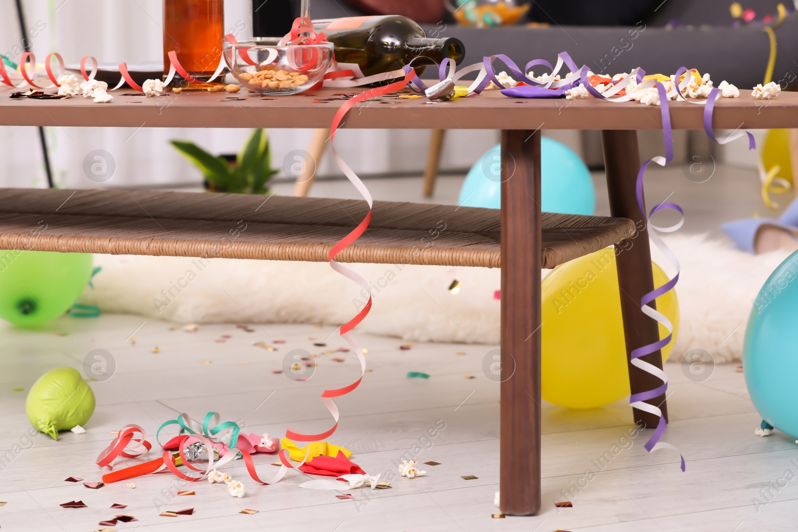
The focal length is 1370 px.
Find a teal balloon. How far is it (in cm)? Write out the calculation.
Position in the image: (553, 184)
Edge pixels: (465, 181), (591, 181)
Size in the image = 591 - 465 = 126 px
True size ≈ 27.0 cm
Depth = focal length * true size / size in the image = 1370 * 27.0 / 126 = 293.6 cm
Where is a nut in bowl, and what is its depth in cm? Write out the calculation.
Position in the image: (278, 65)
Edge pixels: (227, 64), (329, 66)
Size in the image = sqrt((329 - 227)^2 + (66 - 64)^2) = 102 px
True size ≈ 12.8 cm
Depth = focal length * true size / size in the image = 1370 * 12.8 / 102 = 171.9 cm
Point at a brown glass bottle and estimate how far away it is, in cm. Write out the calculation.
Position in the image: (387, 44)
Edge pixels: (317, 29), (464, 53)
Size in the image = sqrt((464 - 317)^2 + (53 - 29)^2) = 149 px
True size ≈ 20.5 cm
Depth = focal length * true size / size in the image = 1370 * 20.5 / 149 = 188.5 cm
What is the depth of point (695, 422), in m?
1.952
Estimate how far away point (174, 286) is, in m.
2.589
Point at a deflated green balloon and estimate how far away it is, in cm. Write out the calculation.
Position in the image: (59, 401)
Edge pixels: (31, 423), (86, 381)
Size in the image = sqrt((86 - 31)^2 + (423 - 381)^2) = 69 px
True size ≈ 9.4 cm
Depth = focal length * true size / size in the image = 1370 * 9.4 / 69 = 186.6 cm
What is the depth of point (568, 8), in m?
3.816
